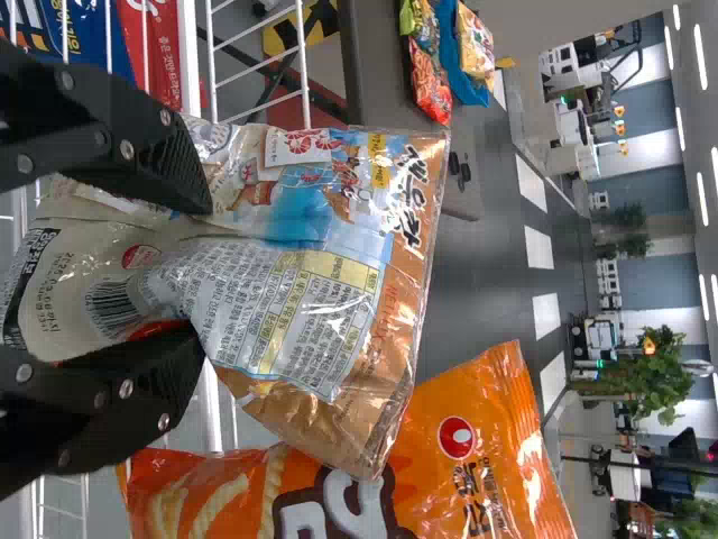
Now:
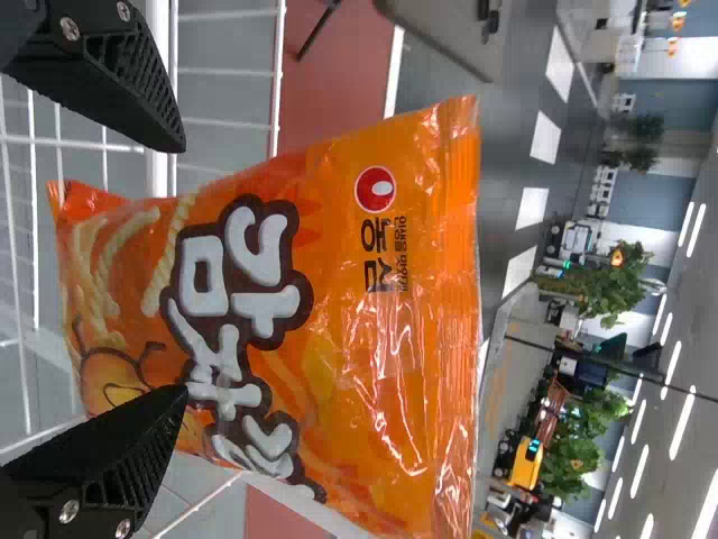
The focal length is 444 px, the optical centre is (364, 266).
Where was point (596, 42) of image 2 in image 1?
[555, 157]
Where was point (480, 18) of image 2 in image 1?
[453, 173]
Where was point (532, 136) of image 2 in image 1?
[525, 248]
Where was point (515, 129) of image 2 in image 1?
[507, 246]
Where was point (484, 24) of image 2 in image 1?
[457, 176]
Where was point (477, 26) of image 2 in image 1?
[452, 179]
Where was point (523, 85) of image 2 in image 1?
[503, 207]
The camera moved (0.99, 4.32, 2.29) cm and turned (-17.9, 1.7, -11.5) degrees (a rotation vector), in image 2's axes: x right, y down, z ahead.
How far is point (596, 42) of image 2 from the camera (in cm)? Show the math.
Same point in image 1: (555, 157)
Lens distortion: small
Corrected for the turn = (555, 157) rotated by (17.9, -1.7, 11.5) degrees = (596, 42)
Disparity in x = 596 - 596 = 0 px, too small to triangulate
Depth ≈ 604.6 cm
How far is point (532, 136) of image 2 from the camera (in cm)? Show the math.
Same point in image 1: (525, 248)
Lens distortion: small
Corrected for the turn = (525, 248) rotated by (17.9, -1.7, 11.5) degrees = (533, 138)
Disparity in y = 138 - 136 = 2 px, too small to triangulate
Depth ≈ 519.4 cm
